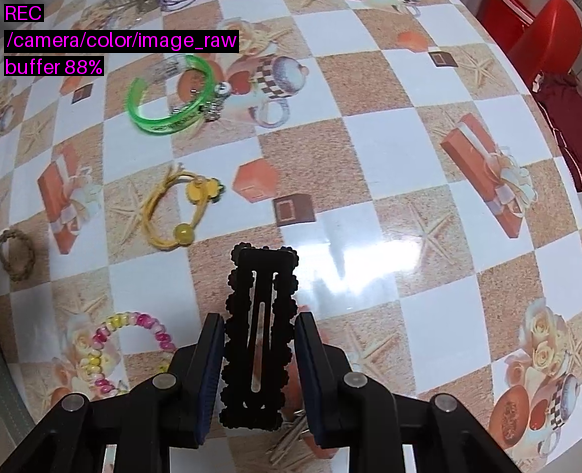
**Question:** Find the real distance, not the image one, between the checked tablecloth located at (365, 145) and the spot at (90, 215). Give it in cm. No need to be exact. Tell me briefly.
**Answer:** 22 centimeters

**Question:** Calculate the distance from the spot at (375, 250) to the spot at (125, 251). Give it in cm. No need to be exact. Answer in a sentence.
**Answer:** I'd say 17 centimeters.

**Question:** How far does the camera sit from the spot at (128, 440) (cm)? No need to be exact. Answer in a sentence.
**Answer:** It's 5 centimeters away.

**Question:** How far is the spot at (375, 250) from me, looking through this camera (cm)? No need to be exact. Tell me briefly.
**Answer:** 19 centimeters.

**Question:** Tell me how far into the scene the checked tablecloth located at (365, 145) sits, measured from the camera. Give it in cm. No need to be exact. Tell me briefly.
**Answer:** Estimated at 21 centimeters.

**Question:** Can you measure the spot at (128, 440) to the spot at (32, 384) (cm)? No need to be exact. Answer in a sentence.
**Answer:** I'd say 24 centimeters.

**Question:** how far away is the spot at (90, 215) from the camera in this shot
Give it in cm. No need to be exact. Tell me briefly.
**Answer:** Roughly 21 centimeters.

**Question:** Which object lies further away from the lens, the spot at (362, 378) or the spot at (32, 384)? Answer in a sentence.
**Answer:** The spot at (32, 384) is farther.

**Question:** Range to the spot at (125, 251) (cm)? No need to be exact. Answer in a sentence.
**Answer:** The depth is 20 centimeters.

